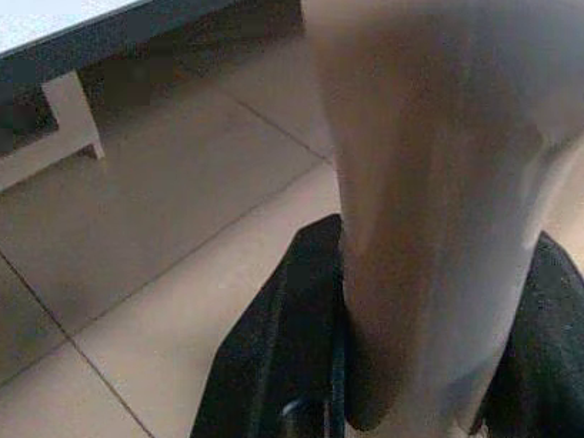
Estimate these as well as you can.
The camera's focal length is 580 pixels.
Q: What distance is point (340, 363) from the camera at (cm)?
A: ~6.4 cm.
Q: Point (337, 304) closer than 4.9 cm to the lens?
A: Nope.
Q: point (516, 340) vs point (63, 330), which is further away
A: Point (63, 330).
